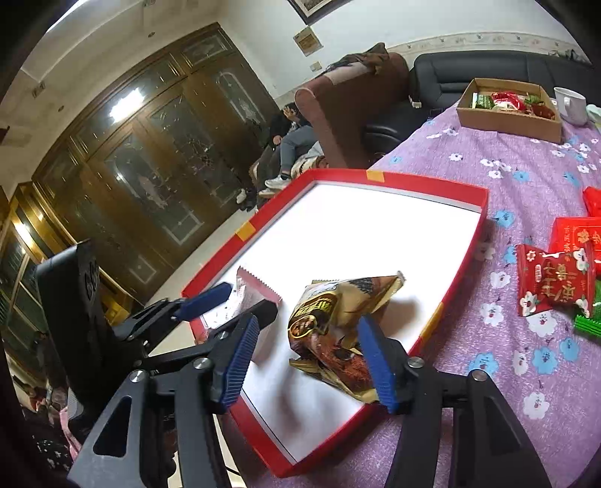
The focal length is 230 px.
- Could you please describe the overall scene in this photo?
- A gripper with blue-padded fingers reaches over a white board or tray with a red border, on which some snack packets rest. It sits at the edge of a table covered with a purple floral cloth, where there are also more packets, a cardboard box and a mug. Behind the table are sofas, a seated person and large brown double doors with glass panels.
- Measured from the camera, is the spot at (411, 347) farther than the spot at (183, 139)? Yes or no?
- no
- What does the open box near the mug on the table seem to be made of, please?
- Brown cardboard
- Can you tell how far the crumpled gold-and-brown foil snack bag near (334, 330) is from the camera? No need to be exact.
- 125 millimeters.
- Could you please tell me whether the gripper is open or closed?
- The gripper is open, with its blue-padded fingers spread apart.
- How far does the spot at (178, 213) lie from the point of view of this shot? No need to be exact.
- It's roughly 2541 millimeters from the lens.
